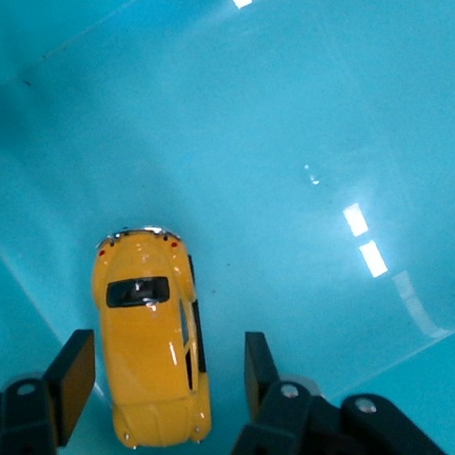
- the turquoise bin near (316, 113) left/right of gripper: right
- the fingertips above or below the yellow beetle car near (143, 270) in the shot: below
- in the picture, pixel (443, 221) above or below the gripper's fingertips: above
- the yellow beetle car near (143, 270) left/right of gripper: left
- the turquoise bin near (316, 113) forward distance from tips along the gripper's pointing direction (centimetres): 3.6
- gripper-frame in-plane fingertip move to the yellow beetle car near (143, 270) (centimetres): 1.2 to the left, 3.1 up
